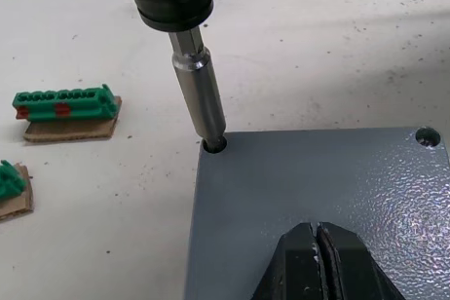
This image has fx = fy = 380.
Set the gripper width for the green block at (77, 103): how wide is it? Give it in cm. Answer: approx. 1.5 centimeters
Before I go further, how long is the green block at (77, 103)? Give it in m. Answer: approx. 0.050 meters
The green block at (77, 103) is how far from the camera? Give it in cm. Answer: approx. 18.8 centimeters
